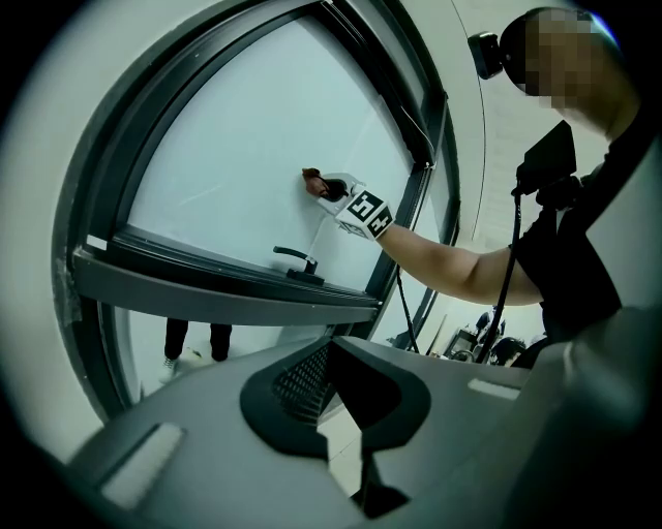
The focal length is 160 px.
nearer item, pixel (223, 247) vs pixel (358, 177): pixel (223, 247)
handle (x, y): (307, 265)
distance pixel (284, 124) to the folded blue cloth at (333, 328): no folded blue cloth in view
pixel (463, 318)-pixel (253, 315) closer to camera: pixel (253, 315)
